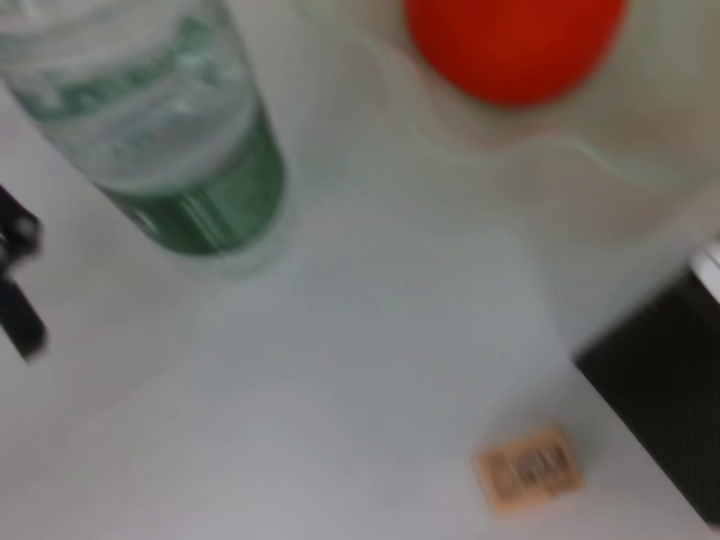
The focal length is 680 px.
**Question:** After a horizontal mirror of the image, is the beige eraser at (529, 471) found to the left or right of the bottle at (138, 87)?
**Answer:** left

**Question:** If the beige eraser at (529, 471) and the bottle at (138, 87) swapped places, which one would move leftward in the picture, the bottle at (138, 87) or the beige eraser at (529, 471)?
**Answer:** the beige eraser

